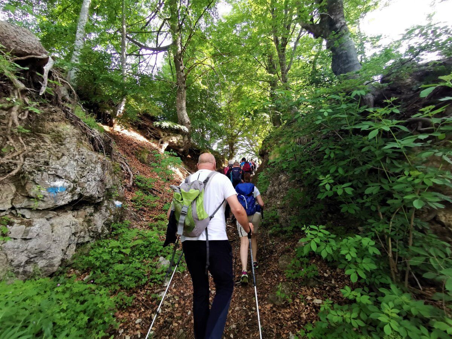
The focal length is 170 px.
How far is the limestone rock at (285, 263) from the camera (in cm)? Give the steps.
Endpoints: (289, 255), (279, 267)
True size: about 32.9 cm
Apparent size = sqrt((289 - 279)^2 + (267 - 255)^2) = 16 px
Distance = focal length * true size / apparent size = 170 * 32.9 / 16 = 349.6 cm
